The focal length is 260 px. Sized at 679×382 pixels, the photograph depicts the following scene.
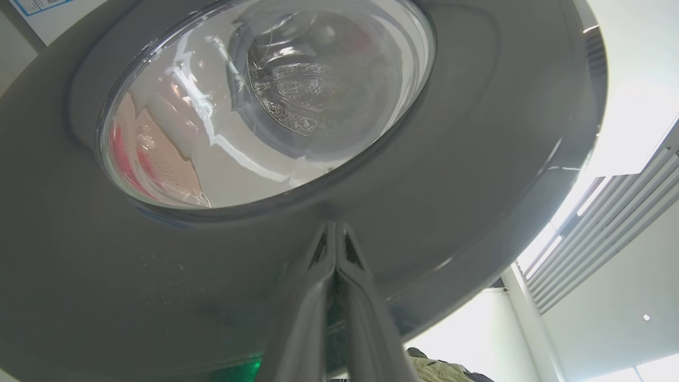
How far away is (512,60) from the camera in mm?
148

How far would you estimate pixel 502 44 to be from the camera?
153mm
